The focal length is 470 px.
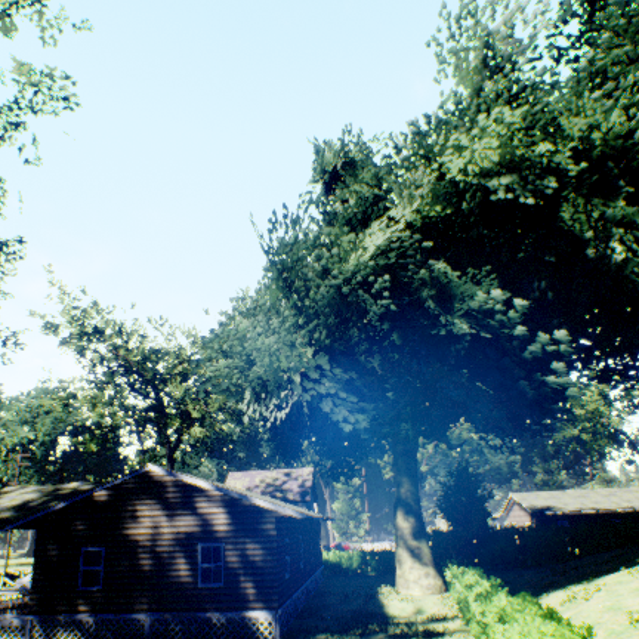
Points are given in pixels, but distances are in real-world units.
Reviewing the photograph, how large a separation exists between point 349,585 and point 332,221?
24.6 m

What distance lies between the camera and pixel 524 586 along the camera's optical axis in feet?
86.6

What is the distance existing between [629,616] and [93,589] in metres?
18.5

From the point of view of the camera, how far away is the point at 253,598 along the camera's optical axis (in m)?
16.6

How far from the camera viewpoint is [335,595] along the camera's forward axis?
87.8 ft

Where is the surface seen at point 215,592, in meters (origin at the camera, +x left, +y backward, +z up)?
(4.00, -16.82, -10.51)

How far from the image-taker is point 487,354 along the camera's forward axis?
19102 mm

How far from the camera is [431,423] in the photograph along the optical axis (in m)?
21.1

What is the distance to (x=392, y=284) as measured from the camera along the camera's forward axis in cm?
2077

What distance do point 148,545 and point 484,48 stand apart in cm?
2564

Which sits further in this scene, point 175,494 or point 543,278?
point 543,278

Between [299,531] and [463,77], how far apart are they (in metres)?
23.0

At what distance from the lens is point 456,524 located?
3964 centimetres

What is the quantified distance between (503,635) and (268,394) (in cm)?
1776

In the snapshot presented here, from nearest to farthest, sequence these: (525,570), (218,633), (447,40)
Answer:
(218,633) → (447,40) → (525,570)

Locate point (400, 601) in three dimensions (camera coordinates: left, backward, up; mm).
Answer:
(-3799, -21124, -13353)

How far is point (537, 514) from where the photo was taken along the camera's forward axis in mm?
47790

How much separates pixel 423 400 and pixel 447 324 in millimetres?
4089

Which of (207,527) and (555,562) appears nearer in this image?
(207,527)

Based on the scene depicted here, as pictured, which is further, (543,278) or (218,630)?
(543,278)

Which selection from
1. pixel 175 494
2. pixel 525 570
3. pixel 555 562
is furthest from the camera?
pixel 555 562

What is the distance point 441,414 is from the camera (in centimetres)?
2097

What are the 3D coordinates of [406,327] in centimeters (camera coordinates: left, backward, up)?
(-424, -2393, -56)
